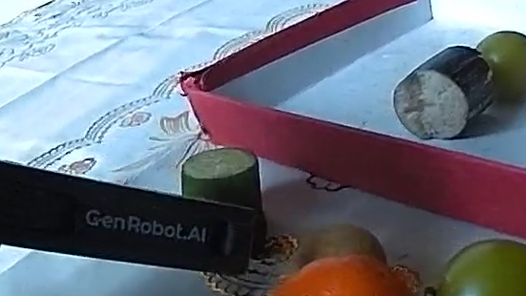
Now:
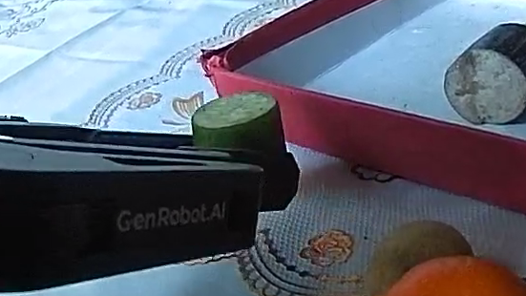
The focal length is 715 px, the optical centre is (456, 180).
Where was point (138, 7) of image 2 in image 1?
[141, 34]
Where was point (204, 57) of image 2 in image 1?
[182, 78]
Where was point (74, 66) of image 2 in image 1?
[78, 88]
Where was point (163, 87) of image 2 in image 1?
[154, 107]
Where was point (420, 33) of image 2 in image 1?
[389, 58]
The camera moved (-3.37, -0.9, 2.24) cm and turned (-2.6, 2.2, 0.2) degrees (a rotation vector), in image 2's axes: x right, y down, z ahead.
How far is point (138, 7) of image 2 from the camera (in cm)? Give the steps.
Same point in image 1: (141, 34)
Lens distortion: too large to triangulate
Estimated depth ≈ 47.0 cm
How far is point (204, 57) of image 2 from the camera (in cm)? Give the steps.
Same point in image 1: (182, 78)
Lens distortion: too large to triangulate
Estimated depth ≈ 28.6 cm
